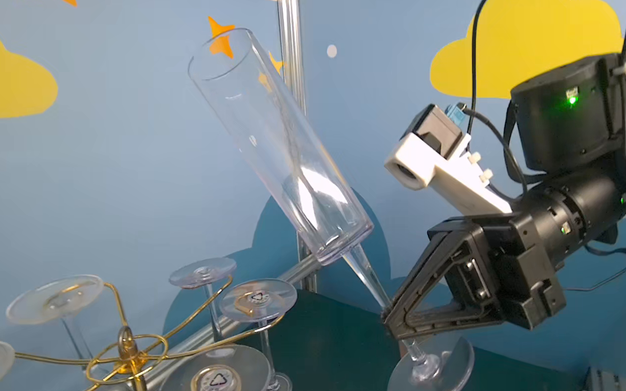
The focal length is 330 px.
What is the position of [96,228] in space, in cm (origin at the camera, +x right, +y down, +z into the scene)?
(-31.0, 4.8, 55.4)

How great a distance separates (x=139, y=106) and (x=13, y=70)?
136 mm

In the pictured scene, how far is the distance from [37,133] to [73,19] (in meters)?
0.143

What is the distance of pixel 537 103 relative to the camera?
0.701ft

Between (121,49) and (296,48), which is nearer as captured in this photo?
(121,49)

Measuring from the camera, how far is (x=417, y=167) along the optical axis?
0.708ft

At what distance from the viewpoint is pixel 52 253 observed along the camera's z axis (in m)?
0.518

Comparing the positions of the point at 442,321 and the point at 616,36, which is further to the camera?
the point at 616,36

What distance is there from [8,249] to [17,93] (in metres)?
0.179

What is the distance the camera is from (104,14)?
20.66 inches

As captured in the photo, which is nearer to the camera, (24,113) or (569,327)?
(24,113)

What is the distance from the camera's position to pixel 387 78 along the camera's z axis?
0.686 meters

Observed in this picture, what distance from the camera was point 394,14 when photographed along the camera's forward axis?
25.47 inches

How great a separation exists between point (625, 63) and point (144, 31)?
1.955 ft

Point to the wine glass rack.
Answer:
(126, 357)

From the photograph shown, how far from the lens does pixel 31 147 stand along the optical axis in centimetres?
48.5

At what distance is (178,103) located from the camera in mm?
620

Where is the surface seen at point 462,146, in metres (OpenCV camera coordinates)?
(0.102, -0.031, 0.214)
